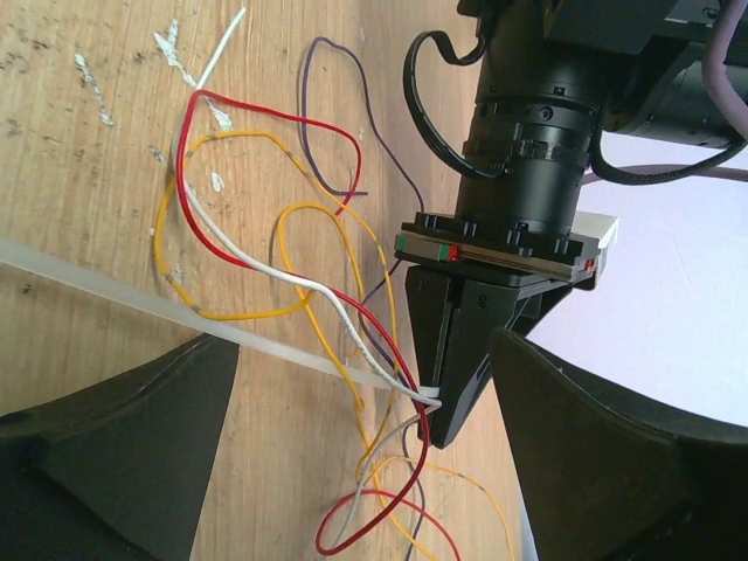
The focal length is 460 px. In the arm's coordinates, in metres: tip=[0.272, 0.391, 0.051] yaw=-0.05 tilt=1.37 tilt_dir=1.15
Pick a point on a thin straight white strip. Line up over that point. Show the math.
Thin straight white strip: at (19, 256)
Going straight down, the gripper lands at: (259, 347)
Error right in the image ≈ -0.081 m
Error up in the image ≈ 0.012 m
Image right, in the arm's axes = (cos(yaw), sin(yaw)) = (cos(-0.05), sin(-0.05)) = (0.999, -0.050)
Image up, in the arm's axes = (-sin(yaw), cos(yaw)) = (0.050, 0.999)
Move = error right · image right + error up · image up = -0.081 · (0.999, -0.050) + 0.012 · (0.050, 0.999) = (-0.080, 0.016) m
New position = tip + move = (0.272, 0.391) + (-0.080, 0.016) = (0.192, 0.407) m
Distance to move = √((-0.080)² + 0.016²) = 0.082 m
Already lined up (within 0.02 m)? 0.082 ≥ 0.02, so no
